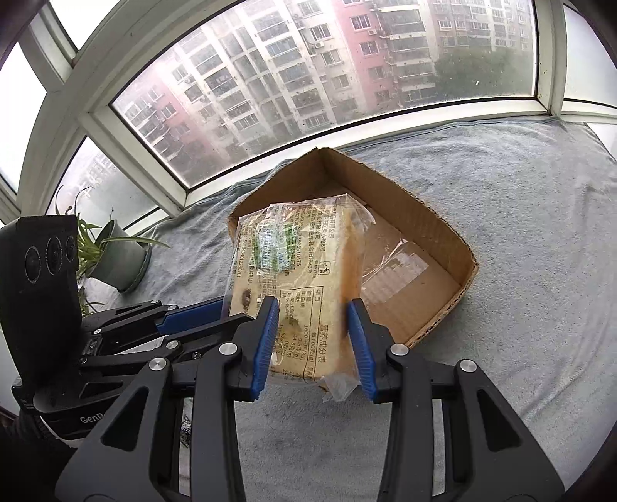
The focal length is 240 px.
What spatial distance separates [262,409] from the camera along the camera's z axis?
0.210 m

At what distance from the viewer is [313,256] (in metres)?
0.130

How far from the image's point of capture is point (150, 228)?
1.630 ft

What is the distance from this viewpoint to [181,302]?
0.339 metres

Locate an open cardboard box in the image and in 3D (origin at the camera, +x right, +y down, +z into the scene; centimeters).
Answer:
(436, 216), at (11.3, -2.4, 19.1)

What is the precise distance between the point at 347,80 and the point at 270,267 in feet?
1.097

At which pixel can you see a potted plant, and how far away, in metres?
(120,255), 0.378 metres

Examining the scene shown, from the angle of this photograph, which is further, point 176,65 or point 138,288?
point 138,288

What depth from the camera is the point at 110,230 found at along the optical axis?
0.406m

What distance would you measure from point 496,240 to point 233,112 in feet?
1.417

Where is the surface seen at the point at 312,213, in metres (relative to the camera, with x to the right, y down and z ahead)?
(0.002, -0.018, 0.139)

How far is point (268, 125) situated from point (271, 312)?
0.365 meters

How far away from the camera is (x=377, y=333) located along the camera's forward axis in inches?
3.52

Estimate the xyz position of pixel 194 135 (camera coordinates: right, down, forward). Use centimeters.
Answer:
(-21.6, -20.3, 37.4)

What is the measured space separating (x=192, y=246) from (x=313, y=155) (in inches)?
10.61

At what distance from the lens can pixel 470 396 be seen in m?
0.050

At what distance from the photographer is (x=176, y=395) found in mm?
61

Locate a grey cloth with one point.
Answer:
(521, 216)

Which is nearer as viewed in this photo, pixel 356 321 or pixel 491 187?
pixel 356 321

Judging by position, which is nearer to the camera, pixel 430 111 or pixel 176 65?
pixel 176 65
